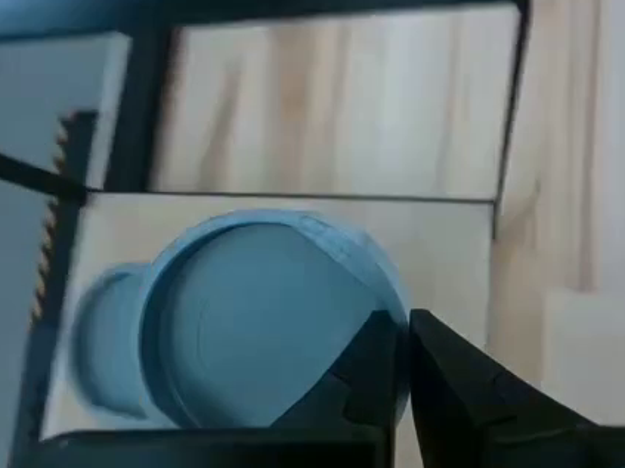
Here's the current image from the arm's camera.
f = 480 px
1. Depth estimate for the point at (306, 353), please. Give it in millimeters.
116 mm
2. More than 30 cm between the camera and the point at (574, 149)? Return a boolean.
false
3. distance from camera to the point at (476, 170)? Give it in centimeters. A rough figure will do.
24 cm
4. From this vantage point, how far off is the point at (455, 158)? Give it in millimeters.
244 mm
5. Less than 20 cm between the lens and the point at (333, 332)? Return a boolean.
true
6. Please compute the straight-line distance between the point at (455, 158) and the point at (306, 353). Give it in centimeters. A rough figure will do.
16 cm
